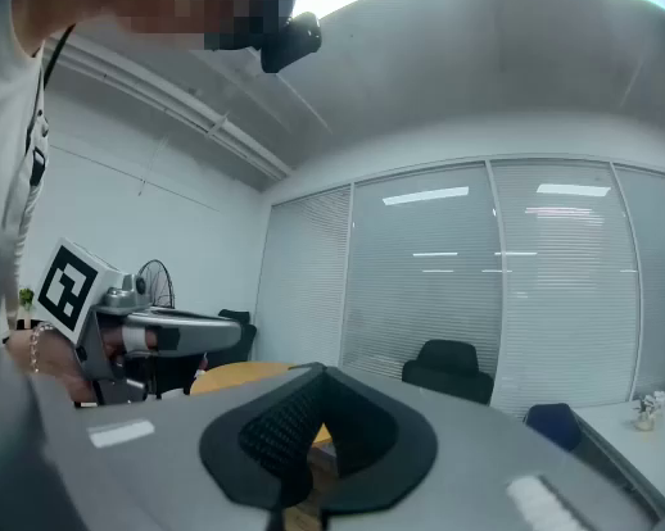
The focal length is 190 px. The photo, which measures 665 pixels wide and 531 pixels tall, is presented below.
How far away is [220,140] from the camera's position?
61.78 inches

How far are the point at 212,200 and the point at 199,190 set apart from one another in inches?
7.04

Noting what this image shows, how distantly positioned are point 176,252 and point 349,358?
6.081ft

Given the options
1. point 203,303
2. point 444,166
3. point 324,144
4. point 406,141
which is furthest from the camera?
point 324,144

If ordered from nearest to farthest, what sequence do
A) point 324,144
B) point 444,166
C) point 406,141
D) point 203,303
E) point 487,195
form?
point 487,195
point 444,166
point 406,141
point 203,303
point 324,144

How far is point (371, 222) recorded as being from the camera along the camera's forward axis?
1531 millimetres

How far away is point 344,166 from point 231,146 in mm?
1164

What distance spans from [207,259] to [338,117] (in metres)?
2.21

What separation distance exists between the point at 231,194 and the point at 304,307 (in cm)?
159.7

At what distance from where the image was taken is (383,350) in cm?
126.1

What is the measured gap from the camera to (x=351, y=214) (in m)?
1.63

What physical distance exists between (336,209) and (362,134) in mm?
865

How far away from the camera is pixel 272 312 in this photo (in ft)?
6.23

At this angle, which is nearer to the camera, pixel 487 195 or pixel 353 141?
pixel 487 195

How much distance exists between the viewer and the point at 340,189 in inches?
69.67

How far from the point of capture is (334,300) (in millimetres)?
1542

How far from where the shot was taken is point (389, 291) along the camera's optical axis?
1337 millimetres

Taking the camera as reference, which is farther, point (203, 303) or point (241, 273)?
point (241, 273)

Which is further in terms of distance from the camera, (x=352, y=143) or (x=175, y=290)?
(x=352, y=143)

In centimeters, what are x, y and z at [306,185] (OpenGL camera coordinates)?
(-28.2, 87.9, -203.0)

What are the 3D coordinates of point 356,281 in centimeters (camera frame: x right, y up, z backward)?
(18.5, -12.4, -149.4)

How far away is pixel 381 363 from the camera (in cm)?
124.3

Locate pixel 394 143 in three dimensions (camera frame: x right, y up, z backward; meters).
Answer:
(0.555, 1.087, -1.538)
